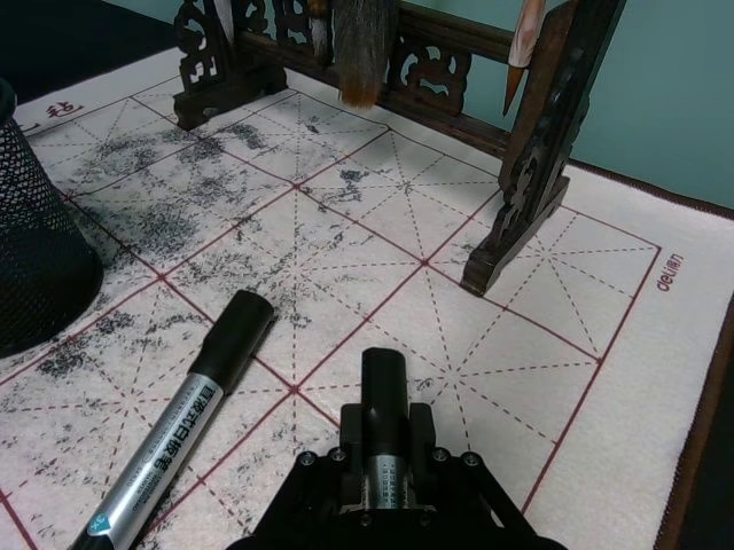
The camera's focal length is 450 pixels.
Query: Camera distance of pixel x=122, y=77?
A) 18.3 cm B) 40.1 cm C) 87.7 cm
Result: B
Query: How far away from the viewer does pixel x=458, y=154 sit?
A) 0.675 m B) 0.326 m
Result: B
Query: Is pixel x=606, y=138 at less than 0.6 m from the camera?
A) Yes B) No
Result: A
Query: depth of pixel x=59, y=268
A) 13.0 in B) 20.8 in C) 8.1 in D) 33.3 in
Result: C
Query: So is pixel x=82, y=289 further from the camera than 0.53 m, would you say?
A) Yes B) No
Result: B
